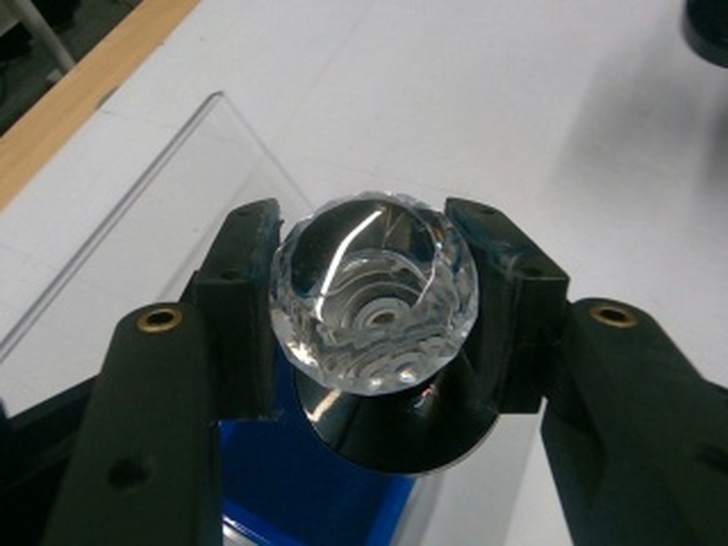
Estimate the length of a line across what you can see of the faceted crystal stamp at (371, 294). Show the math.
Physical size: about 3.8 cm
Edge pixels: (271, 294), (478, 294)
Size in pixels = 478 - 271 = 207 px
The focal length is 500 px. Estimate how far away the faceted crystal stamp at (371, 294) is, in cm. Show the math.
Distance from the camera = focal length * physical size / size in pixels = 500 * 3.8 / 207 = 9.2 cm
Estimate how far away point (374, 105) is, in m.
0.31
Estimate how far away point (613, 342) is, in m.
0.07
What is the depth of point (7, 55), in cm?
158.5
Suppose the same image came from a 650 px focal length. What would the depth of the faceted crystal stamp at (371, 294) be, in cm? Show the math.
Distance from the camera = focal length * physical size / size in pixels = 650 * 3.8 / 207 = 11.9 cm
